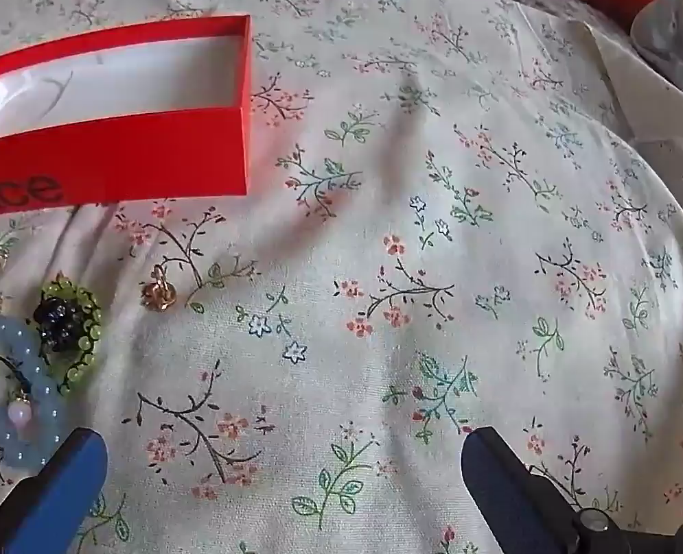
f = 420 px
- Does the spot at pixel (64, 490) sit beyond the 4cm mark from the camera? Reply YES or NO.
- YES
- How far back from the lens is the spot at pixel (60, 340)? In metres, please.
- 0.153m
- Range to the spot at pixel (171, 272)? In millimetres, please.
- 177mm
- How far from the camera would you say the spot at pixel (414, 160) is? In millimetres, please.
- 236mm
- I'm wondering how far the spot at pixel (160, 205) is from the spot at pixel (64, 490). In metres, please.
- 0.160m
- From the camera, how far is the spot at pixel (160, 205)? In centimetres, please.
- 20.0cm
